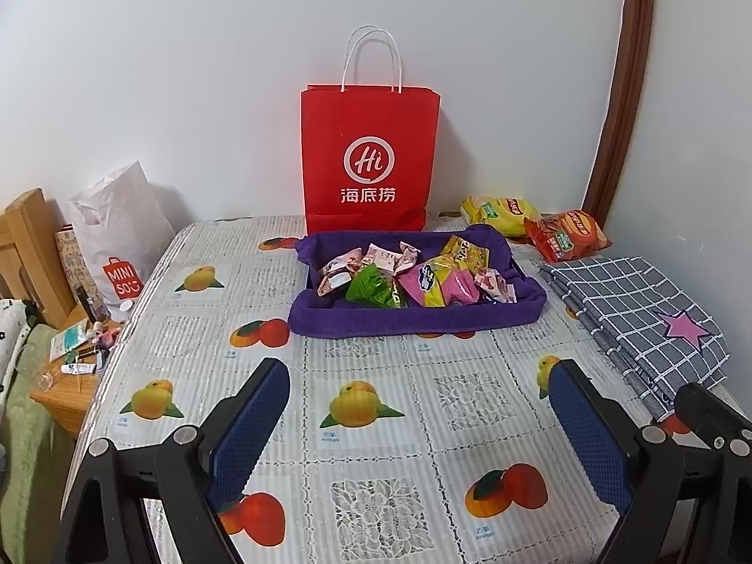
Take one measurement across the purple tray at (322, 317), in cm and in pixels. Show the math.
Actual span ≈ 33.2 cm
Edges: (307, 286), (525, 275)
Span in pixels = √((525 - 307)² + (286 - 275)²) = 218 px
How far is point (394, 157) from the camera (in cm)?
56.6
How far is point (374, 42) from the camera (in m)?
0.54
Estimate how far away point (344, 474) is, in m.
0.27
